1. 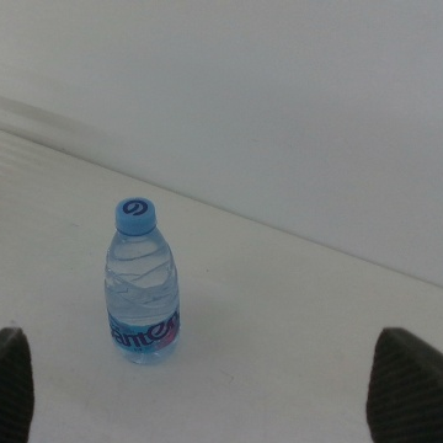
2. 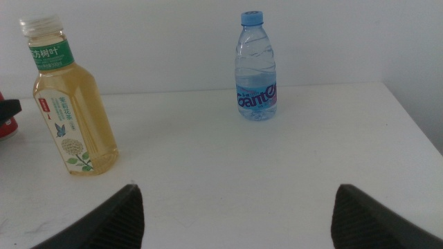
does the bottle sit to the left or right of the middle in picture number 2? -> left
